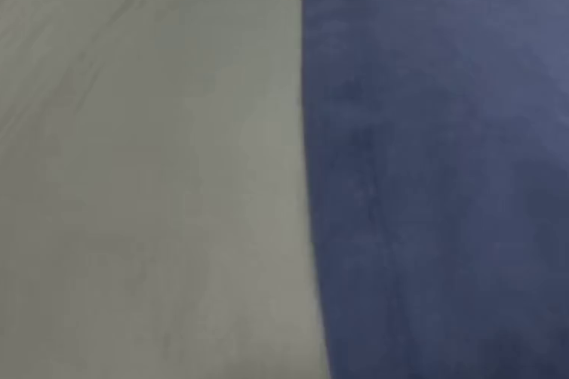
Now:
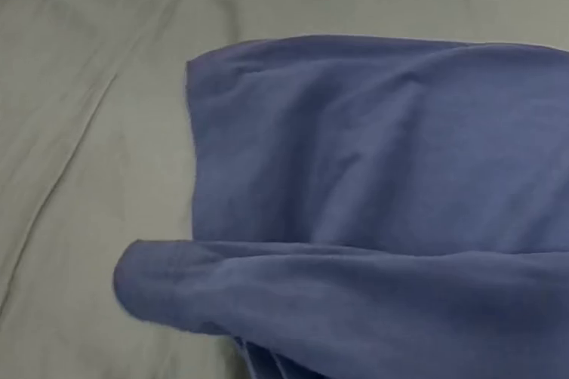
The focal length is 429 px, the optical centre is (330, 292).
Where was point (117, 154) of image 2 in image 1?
out of view
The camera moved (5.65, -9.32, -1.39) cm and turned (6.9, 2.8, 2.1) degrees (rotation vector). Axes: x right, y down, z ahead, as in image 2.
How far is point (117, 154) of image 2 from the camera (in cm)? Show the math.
In image 1: out of view, so can't triangulate
Depth by eye ≈ 21.5 cm
